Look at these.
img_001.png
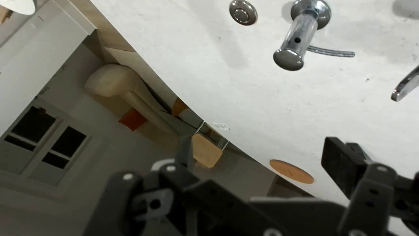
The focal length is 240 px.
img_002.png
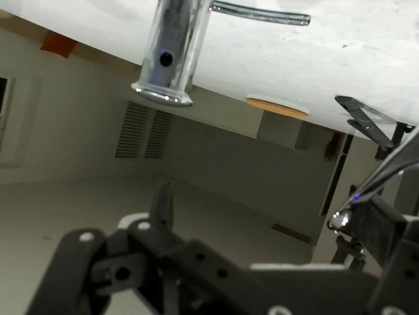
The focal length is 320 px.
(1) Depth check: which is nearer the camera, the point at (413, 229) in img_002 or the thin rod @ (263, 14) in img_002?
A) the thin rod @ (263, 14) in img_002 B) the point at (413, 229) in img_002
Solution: B) the point at (413, 229) in img_002
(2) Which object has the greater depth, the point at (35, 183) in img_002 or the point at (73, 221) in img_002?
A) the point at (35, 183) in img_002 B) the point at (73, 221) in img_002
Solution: A) the point at (35, 183) in img_002
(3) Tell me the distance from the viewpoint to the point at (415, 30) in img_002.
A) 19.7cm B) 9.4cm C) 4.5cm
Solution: A) 19.7cm
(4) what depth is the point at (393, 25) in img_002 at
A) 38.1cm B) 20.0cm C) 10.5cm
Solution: B) 20.0cm
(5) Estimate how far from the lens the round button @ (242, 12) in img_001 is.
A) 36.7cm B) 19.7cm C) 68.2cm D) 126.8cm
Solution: A) 36.7cm
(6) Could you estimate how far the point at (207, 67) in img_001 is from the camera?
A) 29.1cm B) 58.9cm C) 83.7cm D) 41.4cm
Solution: B) 58.9cm
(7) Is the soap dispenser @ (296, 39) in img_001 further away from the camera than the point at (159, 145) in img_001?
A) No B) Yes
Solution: A) No
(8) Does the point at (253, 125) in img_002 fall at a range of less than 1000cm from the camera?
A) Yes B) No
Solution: A) Yes
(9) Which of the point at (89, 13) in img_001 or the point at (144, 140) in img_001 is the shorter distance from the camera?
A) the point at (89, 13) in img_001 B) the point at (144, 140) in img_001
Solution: A) the point at (89, 13) in img_001
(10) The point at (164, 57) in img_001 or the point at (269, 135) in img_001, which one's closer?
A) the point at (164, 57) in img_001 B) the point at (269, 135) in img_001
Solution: A) the point at (164, 57) in img_001
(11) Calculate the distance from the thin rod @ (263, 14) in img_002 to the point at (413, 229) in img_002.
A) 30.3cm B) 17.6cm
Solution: B) 17.6cm
